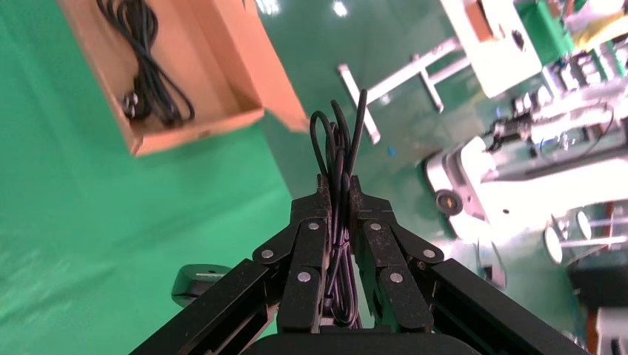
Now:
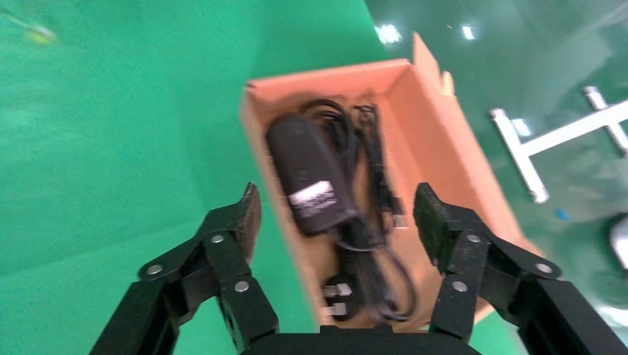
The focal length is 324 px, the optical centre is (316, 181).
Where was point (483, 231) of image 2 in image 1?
on the gripper
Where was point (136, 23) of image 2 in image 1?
out of view
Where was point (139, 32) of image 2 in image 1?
out of view
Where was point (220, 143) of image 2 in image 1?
out of view
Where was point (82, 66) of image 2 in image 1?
out of view
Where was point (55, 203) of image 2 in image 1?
out of view
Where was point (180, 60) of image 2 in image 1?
out of view
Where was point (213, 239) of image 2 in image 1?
on the gripper
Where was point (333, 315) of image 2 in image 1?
[127, 116]
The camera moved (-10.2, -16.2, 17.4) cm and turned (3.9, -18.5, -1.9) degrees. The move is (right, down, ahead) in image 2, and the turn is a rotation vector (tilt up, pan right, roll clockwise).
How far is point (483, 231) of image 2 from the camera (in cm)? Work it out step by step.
Match in image 1: it moves with the camera, so can't triangulate
Estimated depth ~ 11.4 cm
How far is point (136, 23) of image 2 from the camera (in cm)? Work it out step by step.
Match in image 1: out of view, so can't triangulate
Estimated depth ~ 29.4 cm
